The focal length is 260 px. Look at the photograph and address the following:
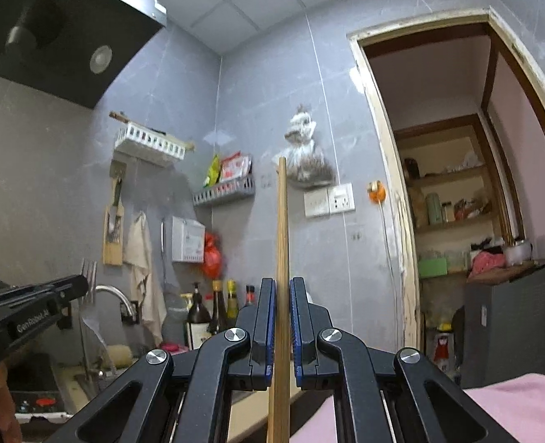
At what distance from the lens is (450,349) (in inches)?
47.51

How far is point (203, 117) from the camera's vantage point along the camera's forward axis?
3.787 feet

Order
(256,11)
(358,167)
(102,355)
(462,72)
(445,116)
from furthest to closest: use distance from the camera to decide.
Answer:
(445,116)
(462,72)
(256,11)
(358,167)
(102,355)

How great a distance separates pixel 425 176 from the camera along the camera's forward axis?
1.76 m

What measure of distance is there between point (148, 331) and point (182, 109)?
3.074ft

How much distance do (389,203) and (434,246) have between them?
1.36m

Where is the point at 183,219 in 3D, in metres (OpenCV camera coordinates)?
(-0.345, -0.008, 0.943)

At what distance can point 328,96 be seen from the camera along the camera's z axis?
88.3 centimetres

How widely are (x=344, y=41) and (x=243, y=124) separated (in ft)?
1.99

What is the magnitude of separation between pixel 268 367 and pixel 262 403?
0.50 meters

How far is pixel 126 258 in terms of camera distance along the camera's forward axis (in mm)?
730

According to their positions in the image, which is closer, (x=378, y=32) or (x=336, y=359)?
(x=336, y=359)

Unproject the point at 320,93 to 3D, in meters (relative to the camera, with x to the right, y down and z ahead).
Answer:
(0.189, -0.506, 0.903)

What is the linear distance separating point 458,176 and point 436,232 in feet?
1.64

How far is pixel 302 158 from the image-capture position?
2.622 ft

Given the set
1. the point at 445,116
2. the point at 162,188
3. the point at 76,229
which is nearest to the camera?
the point at 76,229

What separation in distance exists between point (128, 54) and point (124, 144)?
309 millimetres

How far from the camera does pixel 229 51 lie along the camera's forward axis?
129.5 centimetres

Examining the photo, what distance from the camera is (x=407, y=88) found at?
159.4 cm

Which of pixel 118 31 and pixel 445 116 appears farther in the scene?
pixel 445 116

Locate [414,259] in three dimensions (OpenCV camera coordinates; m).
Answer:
(0.424, 0.116, 0.675)

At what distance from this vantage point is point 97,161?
684mm

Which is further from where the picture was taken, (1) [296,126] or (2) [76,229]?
(1) [296,126]
